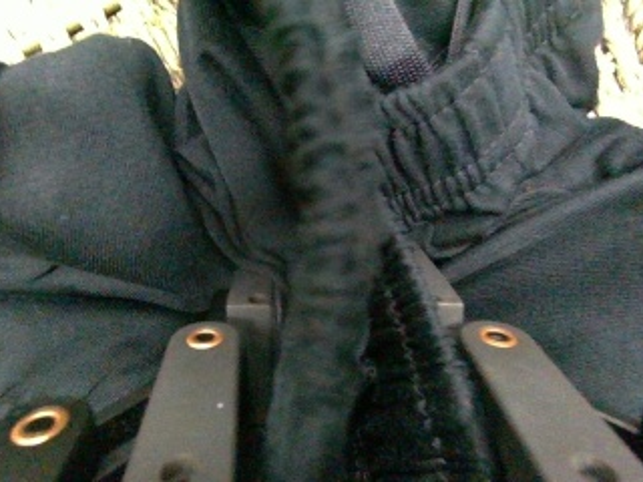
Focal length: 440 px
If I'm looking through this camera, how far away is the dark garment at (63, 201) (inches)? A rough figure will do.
3 inches
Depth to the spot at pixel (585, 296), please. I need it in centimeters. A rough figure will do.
12 centimeters
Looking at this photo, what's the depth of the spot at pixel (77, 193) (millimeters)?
86 millimeters
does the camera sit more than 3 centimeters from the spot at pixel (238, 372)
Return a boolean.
True
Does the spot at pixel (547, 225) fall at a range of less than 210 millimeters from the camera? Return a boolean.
True
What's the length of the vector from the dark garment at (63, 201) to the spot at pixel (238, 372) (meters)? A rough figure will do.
0.05 meters
